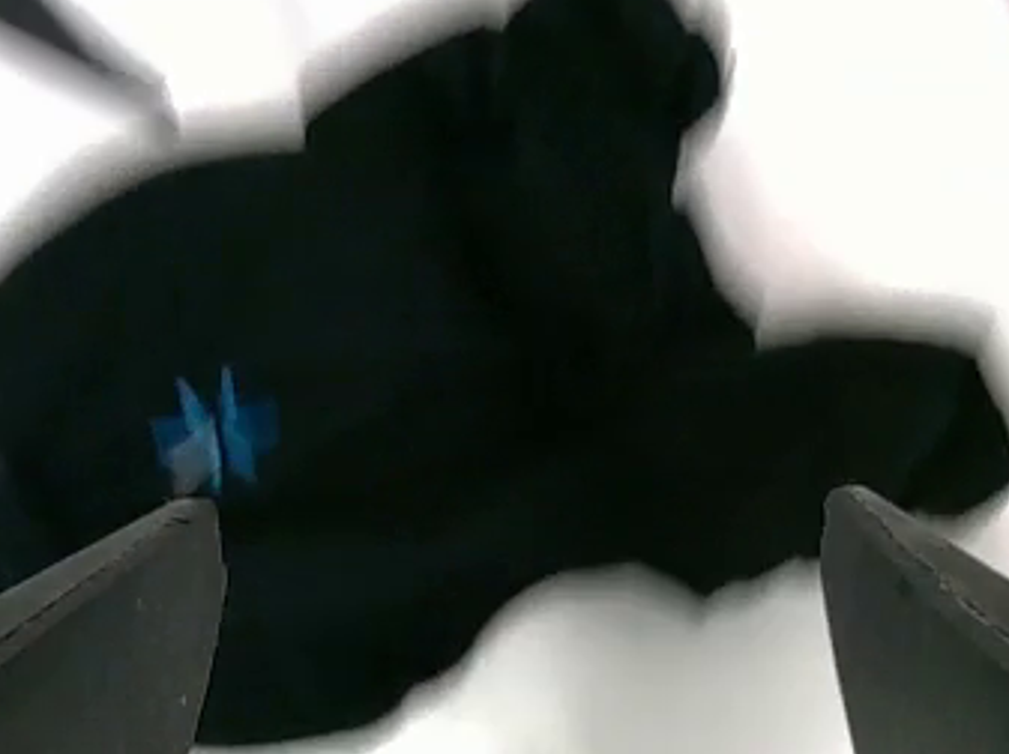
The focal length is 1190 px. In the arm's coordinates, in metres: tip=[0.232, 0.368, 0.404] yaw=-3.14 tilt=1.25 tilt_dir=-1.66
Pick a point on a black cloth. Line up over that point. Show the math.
Black cloth: at (447, 330)
Going straight down, the gripper lands at: (304, 725)
Offset right in the picture ≈ 0.044 m
Offset up in the picture ≈ 0.156 m
Picture right, in the arm's axes = (cos(yaw), sin(yaw)) = (cos(-3.14), sin(-3.14)) = (-1.000, -0.002)
Picture up, in the arm's axes = (-sin(yaw), cos(yaw)) = (0.002, -1.000)
Move = offset right × picture right + offset up × picture up = 0.044 × (-1.000, -0.002) + 0.156 × (0.002, -1.000) = (-0.044, -0.156) m
Target = tip + move = (0.232, 0.368) + (-0.044, -0.156) = (0.188, 0.212) m
Length of the move = √((-0.044)² + (-0.156)²) = 0.162 m
Lined up before the move (within 0.02 m)? 0.162 ≥ 0.02, so no
